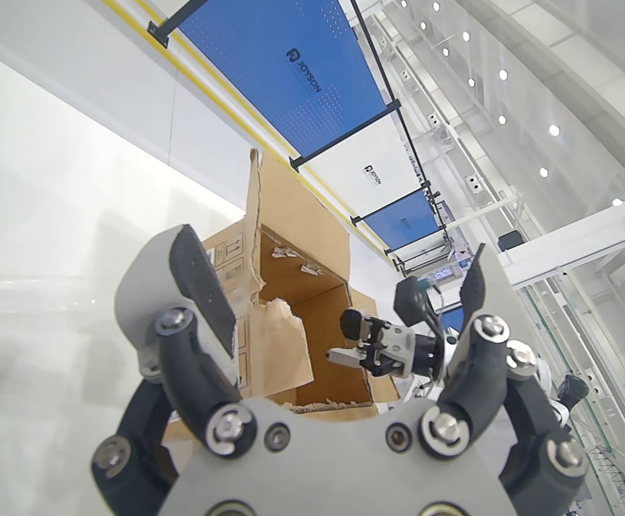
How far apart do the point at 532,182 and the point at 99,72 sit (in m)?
9.172

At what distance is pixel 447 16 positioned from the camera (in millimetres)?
7539

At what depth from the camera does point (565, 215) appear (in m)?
6.663

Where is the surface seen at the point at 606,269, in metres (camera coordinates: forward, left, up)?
(6.654, -7.699, -0.373)

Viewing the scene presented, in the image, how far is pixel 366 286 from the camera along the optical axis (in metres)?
3.550

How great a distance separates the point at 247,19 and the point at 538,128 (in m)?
8.281

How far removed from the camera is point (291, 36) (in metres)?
1.835

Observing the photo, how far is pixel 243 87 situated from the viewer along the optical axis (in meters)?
2.123

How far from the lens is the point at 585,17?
17.028ft

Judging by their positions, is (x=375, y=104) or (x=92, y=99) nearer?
(x=92, y=99)

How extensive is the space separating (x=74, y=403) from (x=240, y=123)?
2.283 metres

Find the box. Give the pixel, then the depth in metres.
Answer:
(302, 254), 0.494 metres

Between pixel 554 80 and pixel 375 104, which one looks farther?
pixel 554 80

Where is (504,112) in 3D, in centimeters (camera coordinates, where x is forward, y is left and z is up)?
(732.8, -541.7, 412.1)

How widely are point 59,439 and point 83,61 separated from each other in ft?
5.060

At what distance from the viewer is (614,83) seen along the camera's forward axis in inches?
199.08

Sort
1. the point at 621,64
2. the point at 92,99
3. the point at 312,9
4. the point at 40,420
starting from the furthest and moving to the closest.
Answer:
the point at 621,64, the point at 312,9, the point at 92,99, the point at 40,420

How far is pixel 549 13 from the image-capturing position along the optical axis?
5.914 meters
